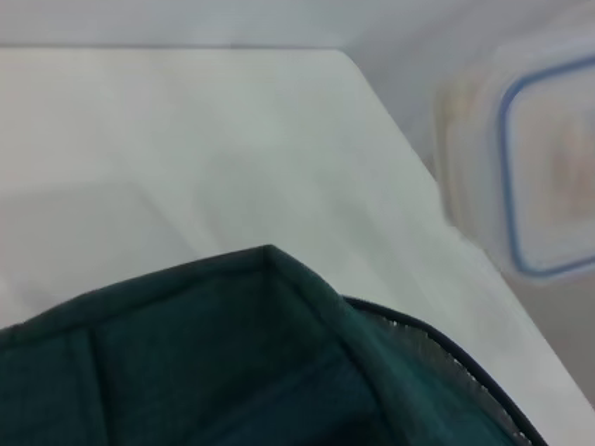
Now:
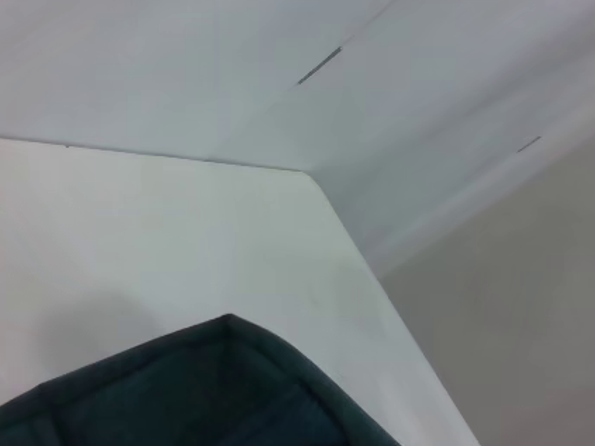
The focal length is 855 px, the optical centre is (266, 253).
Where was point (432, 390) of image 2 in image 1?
[476, 262]
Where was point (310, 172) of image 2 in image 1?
[343, 48]
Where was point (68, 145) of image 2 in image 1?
[77, 46]
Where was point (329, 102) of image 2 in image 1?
out of view
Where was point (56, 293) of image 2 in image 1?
[71, 198]
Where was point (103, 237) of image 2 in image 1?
[118, 137]
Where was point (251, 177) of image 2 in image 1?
[276, 60]
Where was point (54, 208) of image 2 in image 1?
[65, 113]
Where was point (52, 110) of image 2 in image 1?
[52, 12]
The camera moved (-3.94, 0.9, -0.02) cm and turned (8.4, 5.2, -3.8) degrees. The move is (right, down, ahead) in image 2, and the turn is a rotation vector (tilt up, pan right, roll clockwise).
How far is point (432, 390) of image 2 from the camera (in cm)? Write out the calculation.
In image 1: (476, 262)
Lens distortion: small
Without the rotation = (476, 262) rotated by (-8.4, -5.2, 3.8) degrees = (392, 399)
Disparity in x = 392 - 432 = -40 px
Pixels from centre = 392 - 266 = 126 px
Depth = (focal length · move right - pixels from centre · move ahead) / disparity = (855 · (-3.94) - 126 · (-0.02)) / (-40) = (-3368.7 - (-2.52)) / (-40) = -3366.18 / (-40) = 84.2 cm
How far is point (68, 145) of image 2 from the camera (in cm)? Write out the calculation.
In image 1: (77, 46)
Lens distortion: small
Without the rotation = (77, 46) rotated by (-8.4, -5.2, 3.8) degrees = (10, 157)
Disparity in x = 10 - 68 = -58 px
Pixels from centre = 10 - 266 = -256 px
Depth = (focal length · move right - pixels from centre · move ahead) / disparity = (855 · (-3.94) - (-256) · (-0.02)) / (-58) = (-3368.7 - 5.12) / (-58) = -3373.82 / (-58) = 58.2 cm
